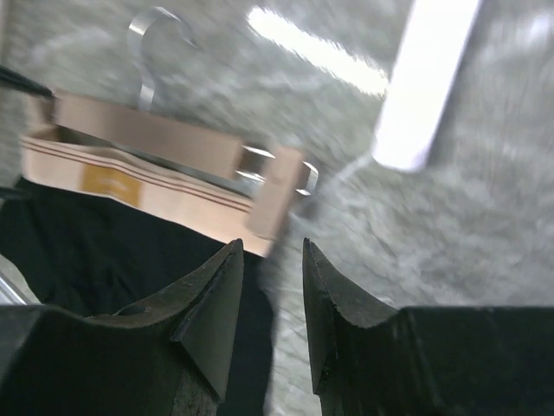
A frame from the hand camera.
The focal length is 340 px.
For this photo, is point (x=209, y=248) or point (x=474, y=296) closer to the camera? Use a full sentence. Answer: Between point (x=209, y=248) and point (x=474, y=296), the one closer to the camera is point (x=474, y=296).
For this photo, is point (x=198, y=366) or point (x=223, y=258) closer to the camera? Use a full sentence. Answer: Between point (x=198, y=366) and point (x=223, y=258), the one closer to the camera is point (x=198, y=366).
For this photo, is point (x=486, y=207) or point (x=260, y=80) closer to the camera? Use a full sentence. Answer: Between point (x=486, y=207) and point (x=260, y=80), the one closer to the camera is point (x=486, y=207).
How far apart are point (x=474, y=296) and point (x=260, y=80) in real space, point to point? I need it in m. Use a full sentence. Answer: The estimated distance from point (x=260, y=80) to point (x=474, y=296) is 0.192 meters.
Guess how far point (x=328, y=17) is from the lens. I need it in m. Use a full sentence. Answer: The camera sees point (x=328, y=17) at a depth of 0.206 meters.
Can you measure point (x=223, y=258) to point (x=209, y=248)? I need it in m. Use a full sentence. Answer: The distance from point (x=223, y=258) to point (x=209, y=248) is 0.154 meters.
